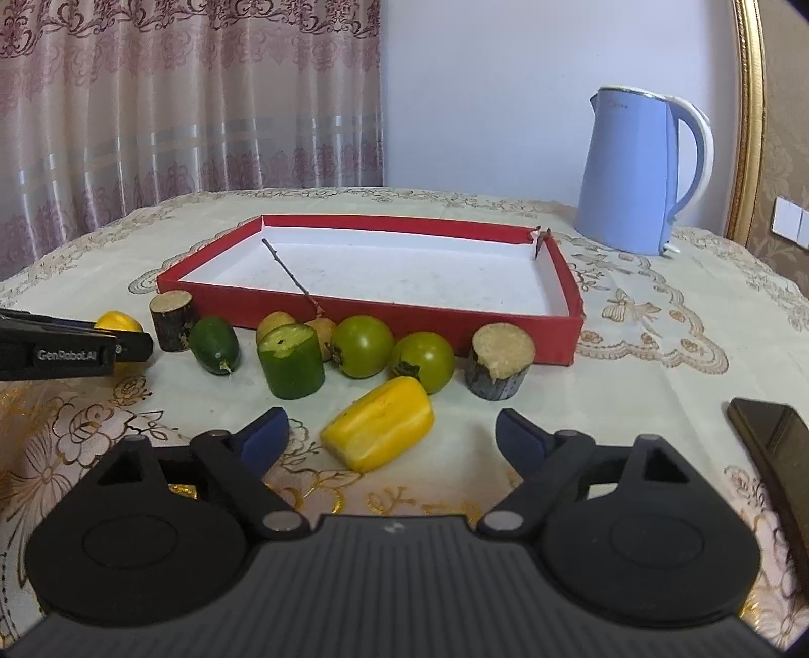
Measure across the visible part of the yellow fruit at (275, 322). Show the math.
True span ≈ 2.5 cm
Edge pixels: (255, 334), (289, 314)
Apparent span = √((289 − 255)² + (334 − 314)²) = 39 px
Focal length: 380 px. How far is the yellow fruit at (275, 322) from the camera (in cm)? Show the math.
Depth = focal length × true span ÷ apparent span = 380 × 2.5 ÷ 39 = 24.4 cm
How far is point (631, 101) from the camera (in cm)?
36.2
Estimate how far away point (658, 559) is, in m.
0.038
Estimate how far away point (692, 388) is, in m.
0.197
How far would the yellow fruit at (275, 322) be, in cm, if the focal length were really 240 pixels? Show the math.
Depth = focal length × true span ÷ apparent span = 240 × 2.5 ÷ 39 = 15.4 cm
